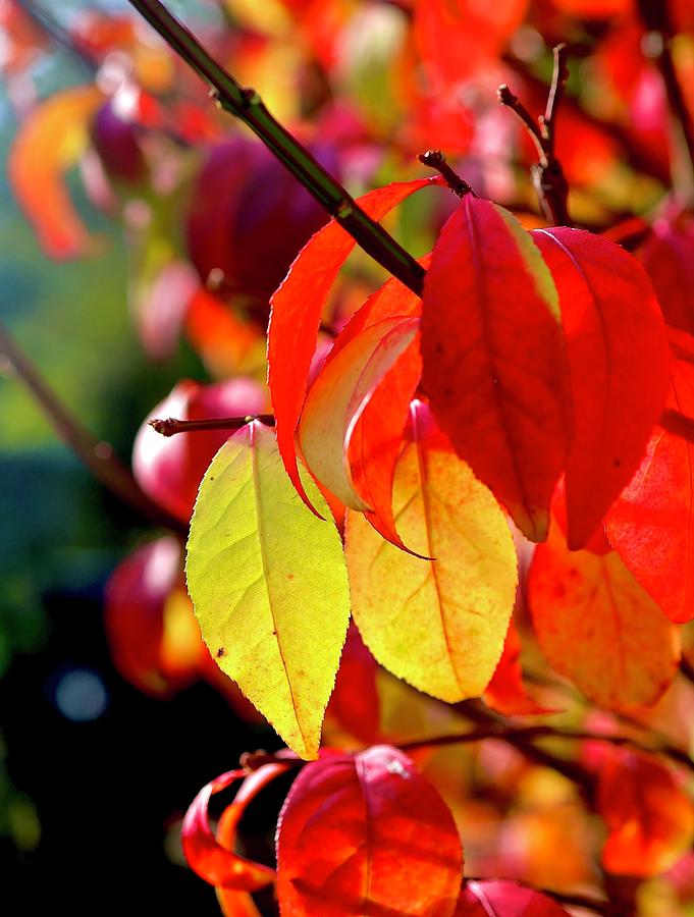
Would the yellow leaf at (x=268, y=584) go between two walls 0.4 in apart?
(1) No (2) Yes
1
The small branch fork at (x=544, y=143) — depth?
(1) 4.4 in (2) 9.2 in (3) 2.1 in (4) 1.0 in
2
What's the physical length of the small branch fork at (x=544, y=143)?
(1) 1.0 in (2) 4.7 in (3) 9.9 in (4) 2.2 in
1
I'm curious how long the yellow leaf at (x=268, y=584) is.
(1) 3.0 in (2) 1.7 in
2
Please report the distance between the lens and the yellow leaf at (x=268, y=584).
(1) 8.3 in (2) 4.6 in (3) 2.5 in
1
